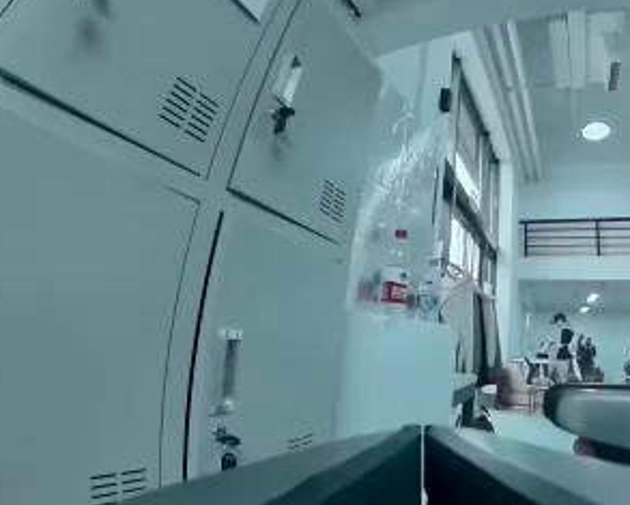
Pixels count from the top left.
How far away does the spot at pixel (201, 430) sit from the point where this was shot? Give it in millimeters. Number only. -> 386
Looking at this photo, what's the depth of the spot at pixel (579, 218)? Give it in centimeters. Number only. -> 435.9
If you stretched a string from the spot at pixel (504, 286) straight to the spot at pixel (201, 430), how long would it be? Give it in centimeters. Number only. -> 488.3
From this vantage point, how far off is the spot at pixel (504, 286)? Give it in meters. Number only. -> 4.267
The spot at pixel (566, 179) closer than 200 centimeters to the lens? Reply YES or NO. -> NO
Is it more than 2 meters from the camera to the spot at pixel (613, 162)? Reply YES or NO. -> YES
